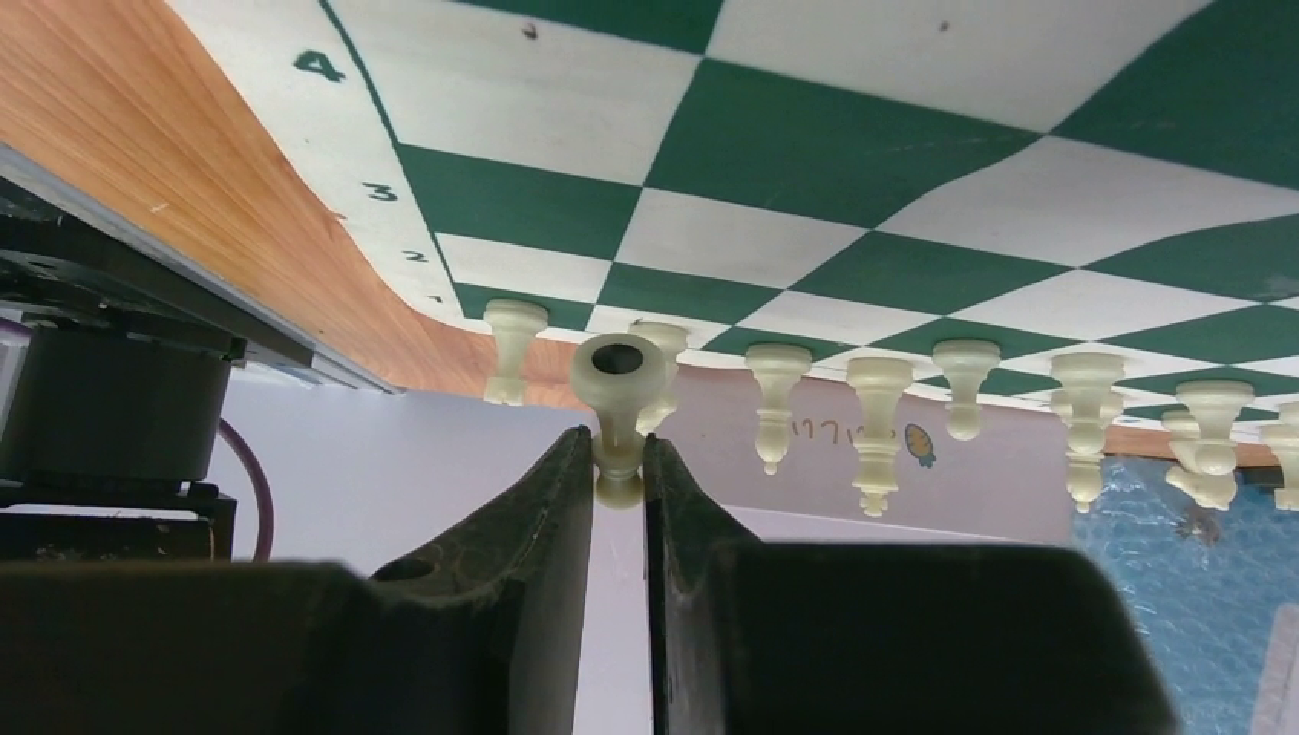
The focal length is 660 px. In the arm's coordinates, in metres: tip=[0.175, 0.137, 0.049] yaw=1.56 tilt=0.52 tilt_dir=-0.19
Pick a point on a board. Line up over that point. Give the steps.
Board: at (846, 176)
Spot straight below the gripper: (616, 442)
Gap right in the image ≈ 0.031 m
Gap up in the image ≈ 0.068 m
Image right, in the arm's axes = (cos(yaw), sin(yaw)) = (cos(1.56), sin(1.56)) = (0.011, 1.000)
Image up, in the arm's axes = (-sin(yaw), cos(yaw)) = (-1.000, 0.011)
Move = gap right * image right + gap up * image up = 0.031 * (0.011, 1.000) + 0.068 * (-1.000, 0.011) = (-0.068, 0.032) m
Goal = tip + move = (0.175, 0.137) + (-0.068, 0.032) = (0.107, 0.169) m
Distance to move = sqrt((-0.068)^2 + 0.032^2) = 0.075 m
Lined up already (within 0.02 m)? 0.075 >= 0.02, so no
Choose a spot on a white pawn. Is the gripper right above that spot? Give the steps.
White pawn: at (777, 363)
Spot straight below the gripper: (616, 442)
Gap right in the image ≈ 0.042 m
Gap up in the image ≈ -0.039 m (measured in the arm's xy plane; from this camera angle, the point appears above the landing spot)
Image right, in the arm's axes = (cos(yaw), sin(yaw)) = (cos(1.56), sin(1.56)) = (0.011, 1.000)
Image up, in the arm's axes = (-sin(yaw), cos(yaw)) = (-1.000, 0.011)
Move = gap right * image right + gap up * image up = 0.042 * (0.011, 1.000) + (-0.039) * (-1.000, 0.011) = (0.039, 0.042) m
Goal = tip + move = (0.175, 0.137) + (0.039, 0.042) = (0.214, 0.179) m
Distance to move = sqrt(0.039^2 + 0.042^2) = 0.057 m
Lined up (within 0.02 m)? 0.057 >= 0.02, so no
